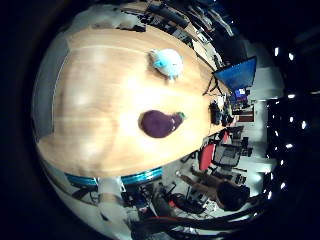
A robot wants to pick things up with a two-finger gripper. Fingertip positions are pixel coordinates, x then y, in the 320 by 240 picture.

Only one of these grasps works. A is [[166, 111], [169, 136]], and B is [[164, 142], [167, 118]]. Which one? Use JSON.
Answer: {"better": "A", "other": "finger_hits_object"}

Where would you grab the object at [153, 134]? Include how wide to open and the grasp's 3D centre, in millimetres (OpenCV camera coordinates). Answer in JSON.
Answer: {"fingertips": [[167, 112], [167, 137]], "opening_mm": 89, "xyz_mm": [2, 54, 260]}

